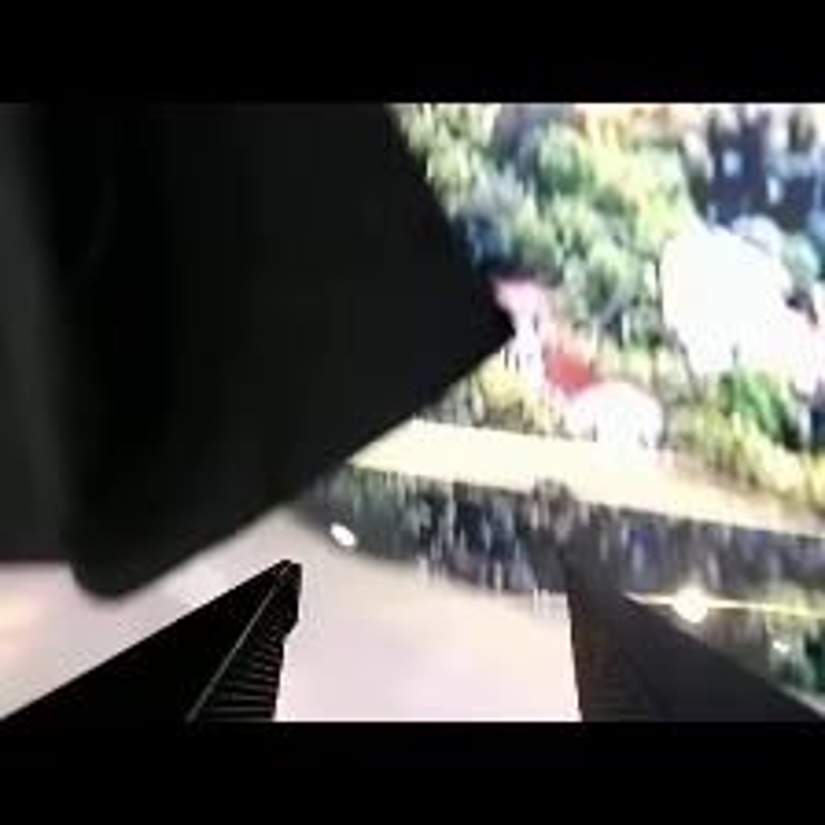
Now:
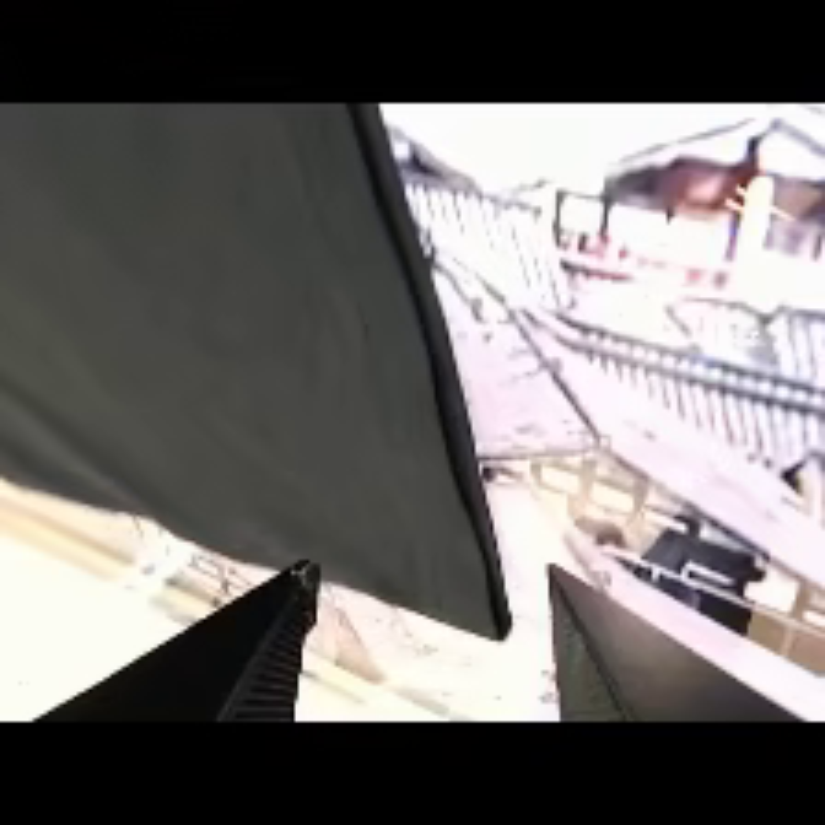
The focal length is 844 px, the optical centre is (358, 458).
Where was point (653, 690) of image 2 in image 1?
on the gripper
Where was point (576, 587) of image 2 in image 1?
on the gripper
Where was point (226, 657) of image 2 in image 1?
on the gripper
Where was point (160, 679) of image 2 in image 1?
on the gripper
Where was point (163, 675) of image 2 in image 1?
on the gripper
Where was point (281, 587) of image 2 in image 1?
on the gripper
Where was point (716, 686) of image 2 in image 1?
on the gripper
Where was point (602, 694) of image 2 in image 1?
on the gripper
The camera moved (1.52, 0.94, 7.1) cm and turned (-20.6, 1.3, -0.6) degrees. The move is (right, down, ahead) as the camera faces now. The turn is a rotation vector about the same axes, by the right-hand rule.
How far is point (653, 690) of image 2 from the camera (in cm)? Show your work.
Same point in image 1: it moves with the camera, so can't triangulate
Estimated depth ≈ 11.1 cm
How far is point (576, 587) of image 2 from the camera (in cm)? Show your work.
Same point in image 1: it moves with the camera, so can't triangulate
Estimated depth ≈ 15.0 cm
